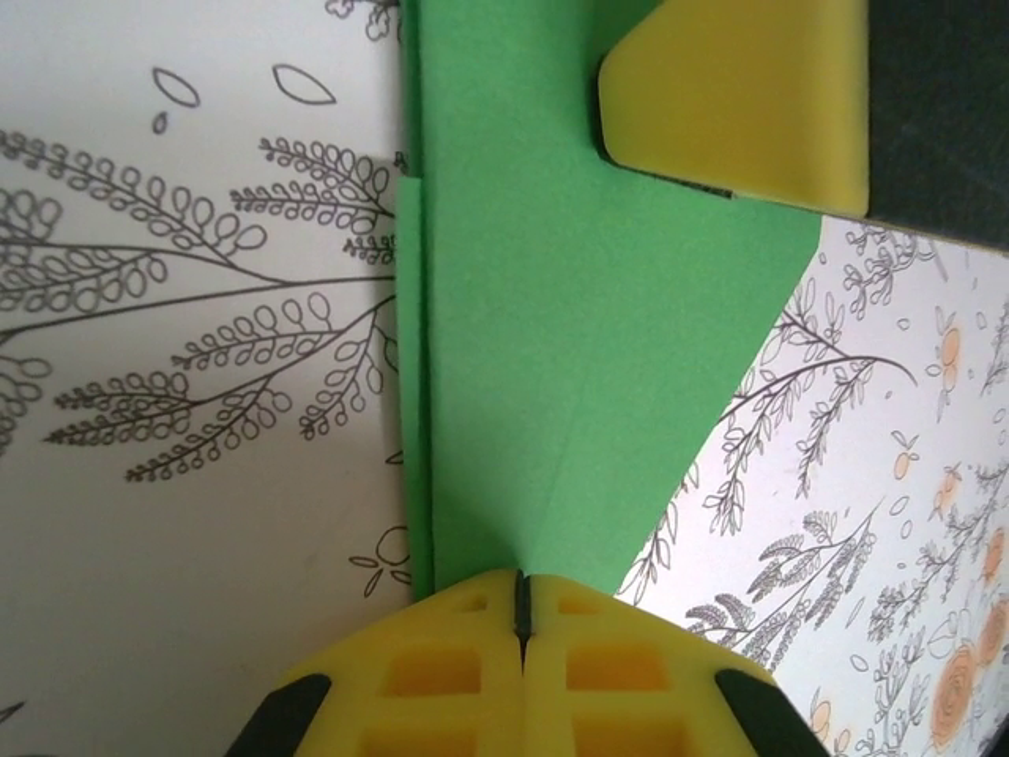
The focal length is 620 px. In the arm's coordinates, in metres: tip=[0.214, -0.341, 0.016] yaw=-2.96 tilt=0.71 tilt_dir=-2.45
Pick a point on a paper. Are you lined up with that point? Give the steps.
Paper: at (582, 316)
Spot straight below the gripper: (510, 597)
Gap right in the picture ≈ 0.013 m
Gap up in the picture ≈ 0.043 m
Picture right, in the arm's axes = (cos(yaw), sin(yaw)) = (cos(-2.96), sin(-2.96)) = (-0.984, -0.181)
Picture up, in the arm's axes = (-sin(yaw), cos(yaw)) = (0.181, -0.984)
Move = gap right × picture right + gap up × picture up = 0.013 × (-0.984, -0.181) + 0.043 × (0.181, -0.984) = (-0.005, -0.045) m
New position = tip + move = (0.214, -0.341) + (-0.005, -0.045) = (0.209, -0.386) m
Length of the move = √((-0.005)² + (-0.045)²) = 0.045 m
Lined up (within 0.02 m)? 0.045 ≥ 0.02, so no
